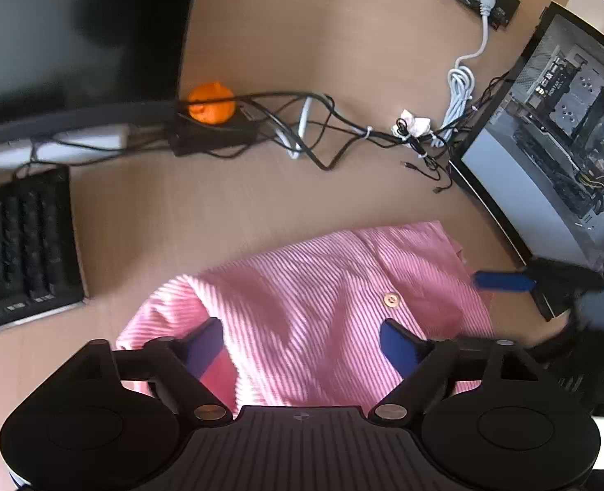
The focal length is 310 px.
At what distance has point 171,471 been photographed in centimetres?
4.0

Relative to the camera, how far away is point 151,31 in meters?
0.17

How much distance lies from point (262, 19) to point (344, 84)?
0.17m

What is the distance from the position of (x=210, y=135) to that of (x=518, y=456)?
0.38 meters

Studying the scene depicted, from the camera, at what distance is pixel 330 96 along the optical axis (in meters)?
0.42

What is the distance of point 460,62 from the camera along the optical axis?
41.7cm

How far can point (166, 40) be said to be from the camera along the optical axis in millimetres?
182

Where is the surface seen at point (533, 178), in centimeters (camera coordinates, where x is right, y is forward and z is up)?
(39.9, 41.3, 11.4)

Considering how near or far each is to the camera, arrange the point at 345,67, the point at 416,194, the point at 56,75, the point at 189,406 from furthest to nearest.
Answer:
1. the point at 416,194
2. the point at 345,67
3. the point at 56,75
4. the point at 189,406

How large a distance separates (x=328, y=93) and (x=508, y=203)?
0.35 metres

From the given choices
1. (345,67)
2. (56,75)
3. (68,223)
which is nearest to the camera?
(56,75)

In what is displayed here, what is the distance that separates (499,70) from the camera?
0.44 metres

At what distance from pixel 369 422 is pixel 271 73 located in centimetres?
40.7

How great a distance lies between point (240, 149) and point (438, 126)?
399mm

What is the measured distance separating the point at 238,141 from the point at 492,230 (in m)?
0.45

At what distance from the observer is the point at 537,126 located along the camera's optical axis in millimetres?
396

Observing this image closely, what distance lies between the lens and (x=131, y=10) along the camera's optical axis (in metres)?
0.15

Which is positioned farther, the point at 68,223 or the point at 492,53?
the point at 492,53

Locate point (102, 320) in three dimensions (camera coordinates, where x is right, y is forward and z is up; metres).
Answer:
(-0.161, 0.208, -0.061)

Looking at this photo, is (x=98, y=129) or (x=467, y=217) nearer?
(x=98, y=129)

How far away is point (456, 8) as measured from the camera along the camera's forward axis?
0.33m

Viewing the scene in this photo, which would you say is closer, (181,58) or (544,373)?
(544,373)

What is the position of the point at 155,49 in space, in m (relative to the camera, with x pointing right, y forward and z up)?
(-0.112, 0.184, 0.152)
